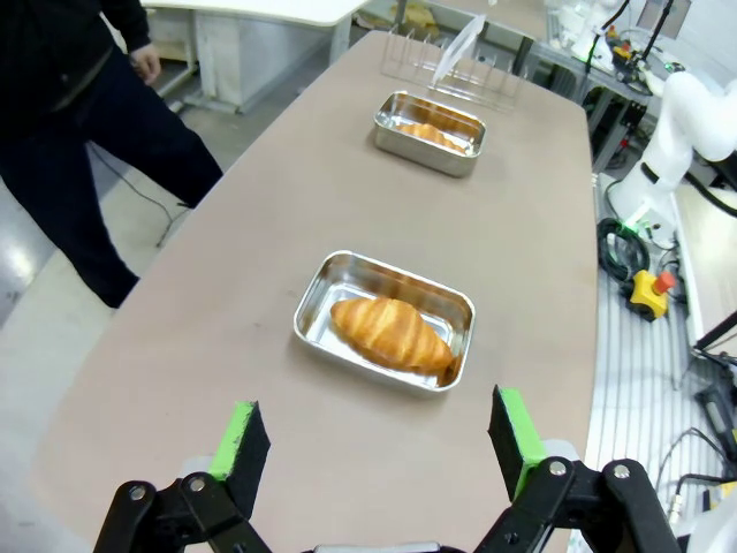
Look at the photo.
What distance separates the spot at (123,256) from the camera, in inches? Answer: Estimated at 58.9 inches.
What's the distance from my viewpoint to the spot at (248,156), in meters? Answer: The depth is 0.632 meters.
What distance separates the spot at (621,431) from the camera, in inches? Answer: It's roughly 23.9 inches from the lens.
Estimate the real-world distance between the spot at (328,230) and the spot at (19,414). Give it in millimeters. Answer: Roughly 1456 millimeters.
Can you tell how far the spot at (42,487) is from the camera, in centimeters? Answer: Roughly 31.7 centimeters from the viewpoint.
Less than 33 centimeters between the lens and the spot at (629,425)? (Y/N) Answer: N
